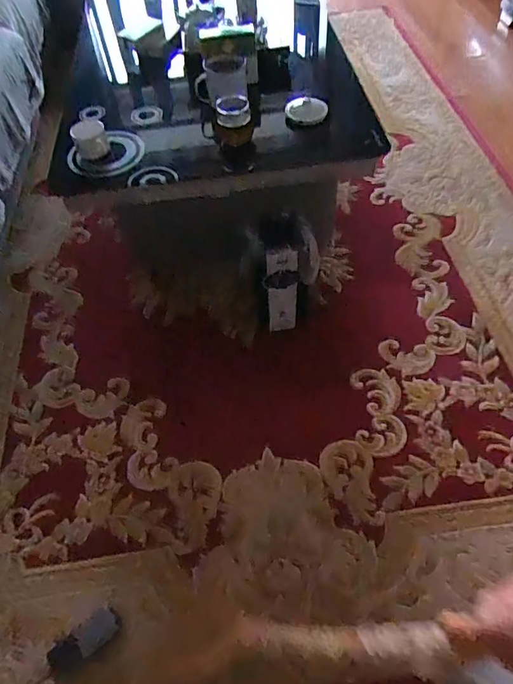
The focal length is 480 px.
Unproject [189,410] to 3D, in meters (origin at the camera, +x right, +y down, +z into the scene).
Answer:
(-0.205, 0.210, 1.471)

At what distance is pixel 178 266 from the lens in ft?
4.267

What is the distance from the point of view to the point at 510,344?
129.9 cm

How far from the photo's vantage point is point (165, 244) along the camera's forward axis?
1.219 m

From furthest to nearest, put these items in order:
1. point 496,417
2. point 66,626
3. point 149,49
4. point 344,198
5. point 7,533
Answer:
point 344,198 → point 149,49 → point 496,417 → point 7,533 → point 66,626

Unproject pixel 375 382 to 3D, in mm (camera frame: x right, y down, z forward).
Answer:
(306, 105, 1238)

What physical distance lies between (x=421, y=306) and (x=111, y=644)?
1.117 m

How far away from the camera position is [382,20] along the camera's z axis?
6.158 feet

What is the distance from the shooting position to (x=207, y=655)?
0.914m

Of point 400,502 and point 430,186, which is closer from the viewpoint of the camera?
point 400,502

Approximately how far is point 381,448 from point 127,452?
0.603 m

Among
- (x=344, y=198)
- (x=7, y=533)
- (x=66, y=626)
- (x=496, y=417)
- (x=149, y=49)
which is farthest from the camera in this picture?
(x=344, y=198)

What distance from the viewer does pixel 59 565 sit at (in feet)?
3.330

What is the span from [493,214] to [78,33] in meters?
2.117

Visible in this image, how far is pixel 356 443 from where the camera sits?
114.5 centimetres

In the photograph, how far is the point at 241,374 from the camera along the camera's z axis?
1364 mm

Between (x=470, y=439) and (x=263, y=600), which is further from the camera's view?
(x=470, y=439)

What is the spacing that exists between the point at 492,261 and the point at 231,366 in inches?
33.26

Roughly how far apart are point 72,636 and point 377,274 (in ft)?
3.828

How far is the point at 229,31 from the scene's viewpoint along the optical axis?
44.09 inches

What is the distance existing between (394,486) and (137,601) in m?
0.600

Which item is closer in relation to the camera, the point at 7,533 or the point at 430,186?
the point at 7,533

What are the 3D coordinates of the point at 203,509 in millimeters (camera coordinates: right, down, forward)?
(-116, 368, 1056)
